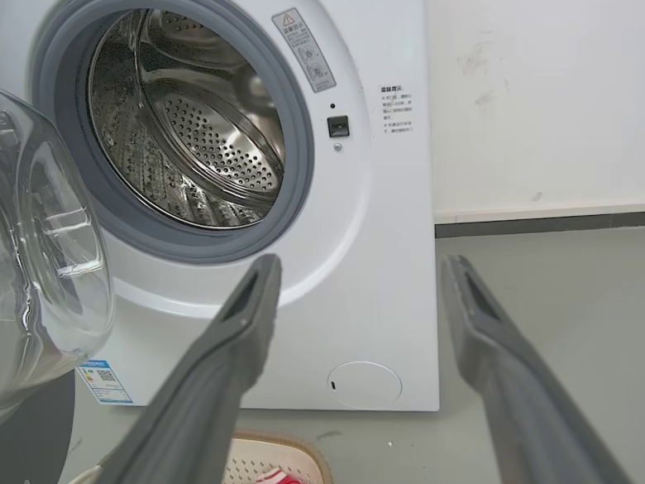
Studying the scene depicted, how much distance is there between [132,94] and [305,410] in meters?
0.694

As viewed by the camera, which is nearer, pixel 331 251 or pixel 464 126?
pixel 331 251

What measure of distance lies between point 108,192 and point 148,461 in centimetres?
60.4

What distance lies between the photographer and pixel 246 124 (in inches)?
33.60

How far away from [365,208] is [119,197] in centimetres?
36.6

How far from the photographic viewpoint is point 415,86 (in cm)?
39.3

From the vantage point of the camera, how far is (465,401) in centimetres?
67.7

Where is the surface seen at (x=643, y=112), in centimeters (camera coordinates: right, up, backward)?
(74.4, 30.3, -87.7)

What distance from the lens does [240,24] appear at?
1.360ft

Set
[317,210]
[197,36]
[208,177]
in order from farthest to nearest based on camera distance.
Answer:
[208,177] > [197,36] > [317,210]

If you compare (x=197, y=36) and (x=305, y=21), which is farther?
(x=197, y=36)

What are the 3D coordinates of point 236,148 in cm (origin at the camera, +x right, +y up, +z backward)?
(-18.6, 20.2, -89.4)

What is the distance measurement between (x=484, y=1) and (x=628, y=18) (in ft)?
1.011

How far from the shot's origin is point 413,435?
643 millimetres

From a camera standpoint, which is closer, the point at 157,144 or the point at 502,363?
the point at 502,363

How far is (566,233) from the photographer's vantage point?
1.044 meters

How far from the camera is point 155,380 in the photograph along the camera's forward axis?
2.268 feet

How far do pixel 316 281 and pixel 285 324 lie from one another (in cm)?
9.1

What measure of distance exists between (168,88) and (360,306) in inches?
24.78

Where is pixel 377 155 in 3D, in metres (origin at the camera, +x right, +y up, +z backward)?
(0.059, 0.094, -0.436)

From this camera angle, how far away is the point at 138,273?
0.614m

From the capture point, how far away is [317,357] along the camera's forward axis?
24.16 inches

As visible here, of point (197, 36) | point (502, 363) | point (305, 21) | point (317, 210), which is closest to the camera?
point (502, 363)
